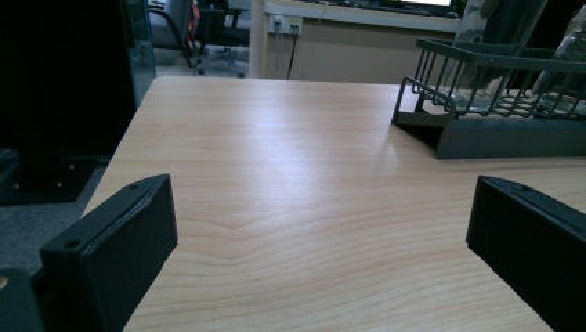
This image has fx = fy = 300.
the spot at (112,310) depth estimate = 6.0 cm
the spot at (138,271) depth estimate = 7.0 cm
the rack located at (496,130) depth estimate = 30.2 cm
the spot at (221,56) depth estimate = 316.4 cm
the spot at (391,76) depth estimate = 177.2 cm
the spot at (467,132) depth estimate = 29.5 cm
